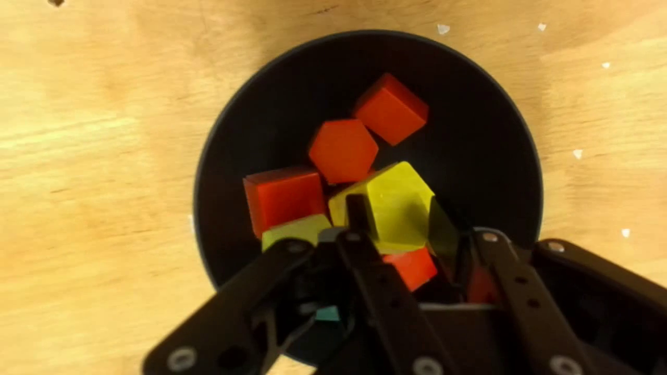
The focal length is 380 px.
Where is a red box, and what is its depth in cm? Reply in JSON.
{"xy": [292, 200], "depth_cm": 19.7}
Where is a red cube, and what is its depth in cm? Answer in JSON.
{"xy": [392, 114], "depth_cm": 20.9}
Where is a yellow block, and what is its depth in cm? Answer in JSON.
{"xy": [403, 200], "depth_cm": 17.1}
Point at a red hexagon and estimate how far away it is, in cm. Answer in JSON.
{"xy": [344, 151], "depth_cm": 21.1}
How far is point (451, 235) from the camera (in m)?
0.140
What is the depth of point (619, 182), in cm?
26.3
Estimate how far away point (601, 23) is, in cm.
24.2
